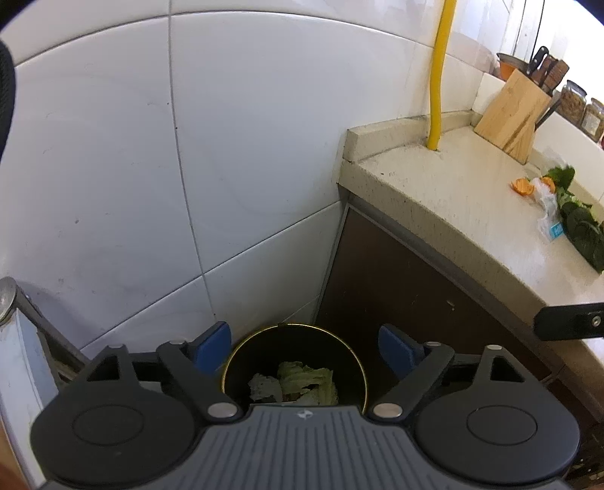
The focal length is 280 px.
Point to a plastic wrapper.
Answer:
(547, 215)

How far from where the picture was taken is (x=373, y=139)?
13.30 inches

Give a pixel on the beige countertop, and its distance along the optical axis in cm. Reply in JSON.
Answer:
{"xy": [453, 196], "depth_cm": 31.9}

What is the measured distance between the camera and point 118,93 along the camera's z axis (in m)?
0.12

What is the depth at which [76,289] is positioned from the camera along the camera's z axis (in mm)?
180

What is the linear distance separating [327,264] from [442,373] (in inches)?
17.20

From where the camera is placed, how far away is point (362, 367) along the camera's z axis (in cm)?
43.7

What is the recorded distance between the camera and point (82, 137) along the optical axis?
124 millimetres

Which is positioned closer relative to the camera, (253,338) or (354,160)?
(354,160)

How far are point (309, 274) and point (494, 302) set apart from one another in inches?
11.86

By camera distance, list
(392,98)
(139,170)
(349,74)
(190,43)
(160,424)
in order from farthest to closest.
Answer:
(392,98)
(349,74)
(139,170)
(190,43)
(160,424)

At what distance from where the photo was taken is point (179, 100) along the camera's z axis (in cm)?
16.0

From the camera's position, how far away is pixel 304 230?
1.272 ft

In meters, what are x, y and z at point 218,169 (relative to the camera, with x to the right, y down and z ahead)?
(-0.073, -0.080, 0.225)

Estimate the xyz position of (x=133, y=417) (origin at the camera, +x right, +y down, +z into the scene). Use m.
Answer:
(-0.039, 0.035, 0.048)

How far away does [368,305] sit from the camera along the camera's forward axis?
1.599ft

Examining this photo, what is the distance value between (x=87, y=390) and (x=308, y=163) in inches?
11.77

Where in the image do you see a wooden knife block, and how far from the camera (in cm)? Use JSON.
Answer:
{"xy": [513, 113], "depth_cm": 45.8}

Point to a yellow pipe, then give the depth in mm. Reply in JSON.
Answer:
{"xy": [438, 75], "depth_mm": 337}

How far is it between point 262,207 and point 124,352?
23.8 cm

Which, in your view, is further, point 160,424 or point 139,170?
point 139,170

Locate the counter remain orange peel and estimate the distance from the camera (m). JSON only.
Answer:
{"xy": [523, 187], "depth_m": 0.371}
